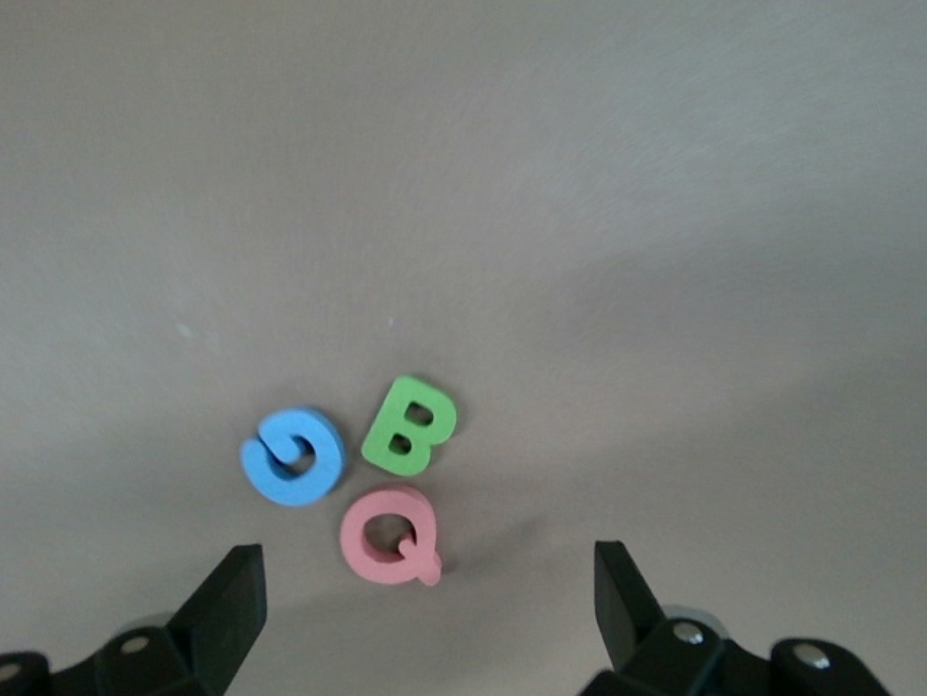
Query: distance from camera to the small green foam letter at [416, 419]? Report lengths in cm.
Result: 19.0
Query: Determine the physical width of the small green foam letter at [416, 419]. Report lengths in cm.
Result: 2.3
